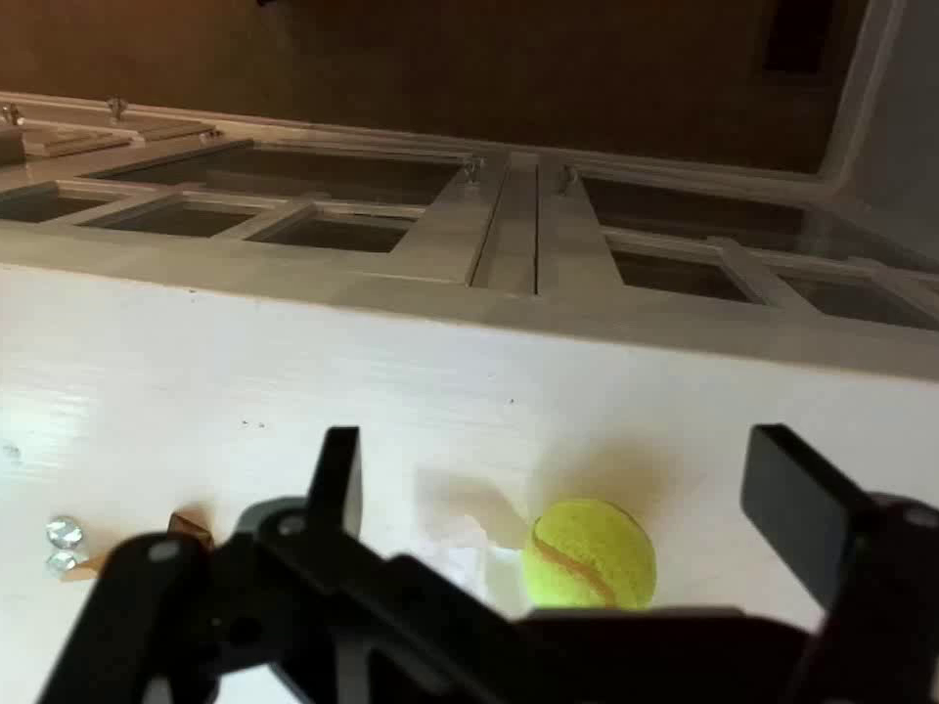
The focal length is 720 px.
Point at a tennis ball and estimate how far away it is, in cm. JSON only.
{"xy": [589, 558], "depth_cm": 32.5}
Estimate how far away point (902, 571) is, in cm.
9.6
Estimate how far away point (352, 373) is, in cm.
36.2
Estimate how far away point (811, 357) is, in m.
0.340
